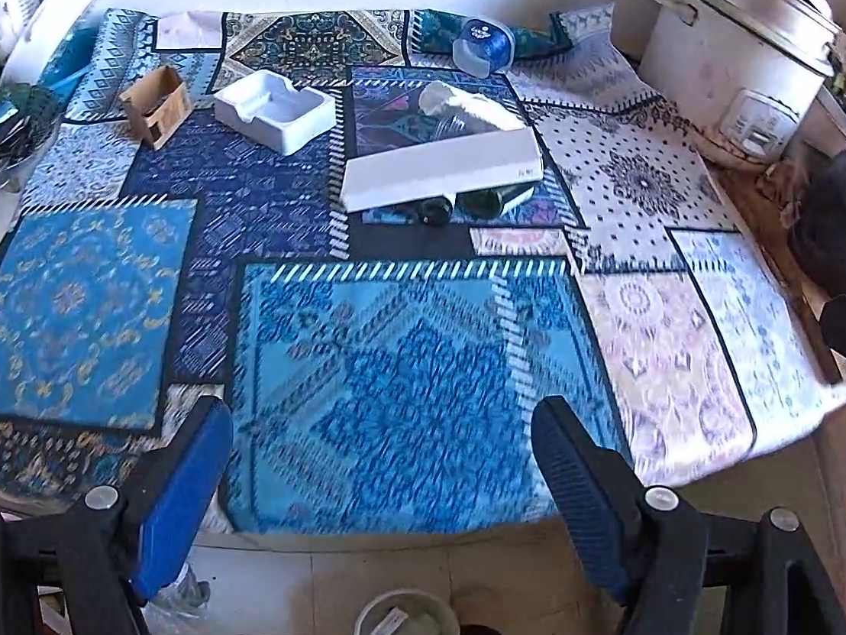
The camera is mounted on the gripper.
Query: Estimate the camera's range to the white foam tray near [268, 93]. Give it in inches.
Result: roughly 18.1 in
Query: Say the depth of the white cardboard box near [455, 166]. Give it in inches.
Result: roughly 13.6 in
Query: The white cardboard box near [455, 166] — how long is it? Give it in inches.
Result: roughly 6.1 in
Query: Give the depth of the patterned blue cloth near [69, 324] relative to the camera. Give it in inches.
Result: roughly 11.4 in
